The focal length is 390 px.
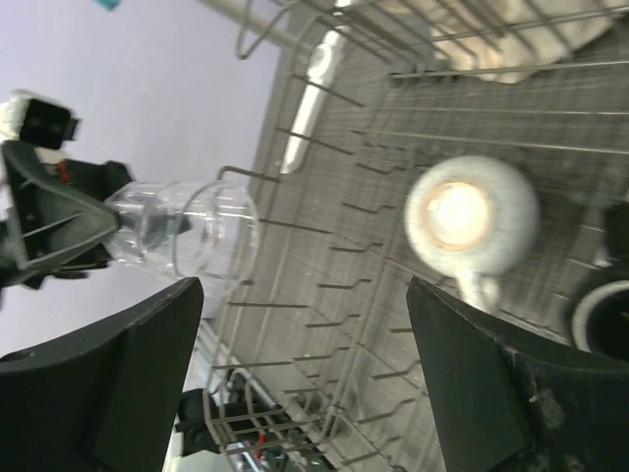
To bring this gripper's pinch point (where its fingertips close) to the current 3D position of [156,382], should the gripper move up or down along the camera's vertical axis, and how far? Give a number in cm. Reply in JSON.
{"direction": "down", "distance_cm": 2.2}

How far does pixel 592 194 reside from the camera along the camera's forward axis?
0.31m

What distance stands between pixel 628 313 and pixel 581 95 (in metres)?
0.25

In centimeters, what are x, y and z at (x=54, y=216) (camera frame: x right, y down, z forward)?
(-18.7, -1.7, 28.1)

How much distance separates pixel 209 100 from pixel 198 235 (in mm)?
595

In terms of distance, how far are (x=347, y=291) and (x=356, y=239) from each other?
0.07 m

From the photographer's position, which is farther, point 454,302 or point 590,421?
point 454,302

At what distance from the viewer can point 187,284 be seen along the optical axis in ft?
0.45

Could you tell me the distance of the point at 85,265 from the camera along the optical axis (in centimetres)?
31.2

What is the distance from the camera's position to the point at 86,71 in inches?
25.47

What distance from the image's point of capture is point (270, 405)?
0.63m

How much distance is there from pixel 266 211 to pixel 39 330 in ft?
1.58

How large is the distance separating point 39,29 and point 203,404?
0.63m

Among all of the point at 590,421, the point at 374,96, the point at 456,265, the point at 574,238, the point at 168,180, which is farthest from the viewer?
the point at 168,180

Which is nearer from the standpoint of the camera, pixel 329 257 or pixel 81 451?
pixel 81 451

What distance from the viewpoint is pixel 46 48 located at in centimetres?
61.0

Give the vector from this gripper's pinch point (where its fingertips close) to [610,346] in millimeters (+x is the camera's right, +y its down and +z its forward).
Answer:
(137, 30, 21)

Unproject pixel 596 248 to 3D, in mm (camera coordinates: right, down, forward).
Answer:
(232, 6, 309)

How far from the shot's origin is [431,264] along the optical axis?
0.30 meters

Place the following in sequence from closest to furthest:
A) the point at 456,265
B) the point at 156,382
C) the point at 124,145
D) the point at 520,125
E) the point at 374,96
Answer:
1. the point at 156,382
2. the point at 456,265
3. the point at 520,125
4. the point at 374,96
5. the point at 124,145

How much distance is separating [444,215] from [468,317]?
0.19 m

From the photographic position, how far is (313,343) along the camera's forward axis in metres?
0.57

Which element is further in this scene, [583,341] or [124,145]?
[124,145]

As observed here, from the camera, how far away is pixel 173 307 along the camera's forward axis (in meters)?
0.12

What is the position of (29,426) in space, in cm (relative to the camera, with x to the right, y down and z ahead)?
(-4.4, 2.9, 6.0)

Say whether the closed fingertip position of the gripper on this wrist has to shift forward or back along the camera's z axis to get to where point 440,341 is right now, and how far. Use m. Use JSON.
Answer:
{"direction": "back", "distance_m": 0.035}

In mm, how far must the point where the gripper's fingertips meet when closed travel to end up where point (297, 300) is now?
477
